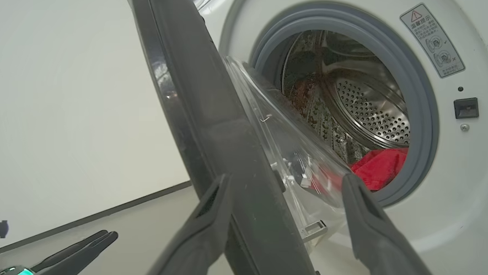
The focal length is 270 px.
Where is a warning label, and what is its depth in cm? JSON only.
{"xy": [418, 18], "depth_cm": 26.5}
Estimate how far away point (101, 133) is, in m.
1.395
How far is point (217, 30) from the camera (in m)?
0.444
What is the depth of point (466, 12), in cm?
22.6
